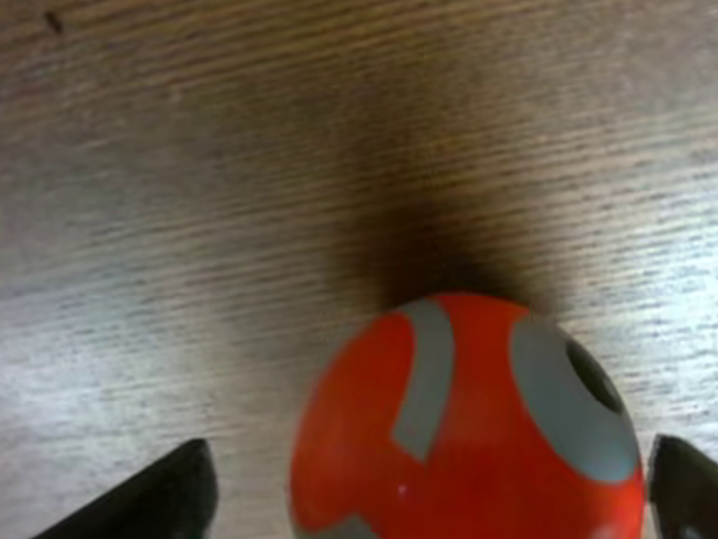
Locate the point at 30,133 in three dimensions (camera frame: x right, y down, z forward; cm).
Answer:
(-6.0, -2.5, 10.6)

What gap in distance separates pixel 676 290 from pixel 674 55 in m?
0.046

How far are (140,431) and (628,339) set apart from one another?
11.8 centimetres

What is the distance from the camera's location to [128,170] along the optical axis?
107 millimetres

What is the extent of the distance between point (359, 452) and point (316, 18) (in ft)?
0.227

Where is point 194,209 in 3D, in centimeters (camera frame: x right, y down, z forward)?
(-3.2, -1.2, 10.9)

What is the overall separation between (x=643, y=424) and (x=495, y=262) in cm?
5.7

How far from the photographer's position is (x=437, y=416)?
6.6cm

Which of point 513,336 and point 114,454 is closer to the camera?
point 513,336

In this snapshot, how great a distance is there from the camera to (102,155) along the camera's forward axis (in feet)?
0.348

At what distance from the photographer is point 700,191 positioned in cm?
9.4

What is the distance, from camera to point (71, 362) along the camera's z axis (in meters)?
0.130

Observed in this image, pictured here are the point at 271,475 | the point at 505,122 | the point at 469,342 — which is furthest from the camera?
the point at 271,475

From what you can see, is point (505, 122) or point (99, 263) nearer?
point (505, 122)

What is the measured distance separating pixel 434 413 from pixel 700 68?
7.4cm

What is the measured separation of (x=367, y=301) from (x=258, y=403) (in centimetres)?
3.9

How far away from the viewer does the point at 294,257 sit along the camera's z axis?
0.111 m

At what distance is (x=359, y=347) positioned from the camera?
0.081m

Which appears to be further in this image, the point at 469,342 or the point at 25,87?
the point at 25,87

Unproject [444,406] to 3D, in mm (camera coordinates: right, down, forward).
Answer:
(11, 17, 66)

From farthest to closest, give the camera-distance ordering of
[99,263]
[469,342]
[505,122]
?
[99,263]
[505,122]
[469,342]

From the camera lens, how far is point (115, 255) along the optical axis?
0.116m

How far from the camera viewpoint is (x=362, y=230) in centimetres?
10.6
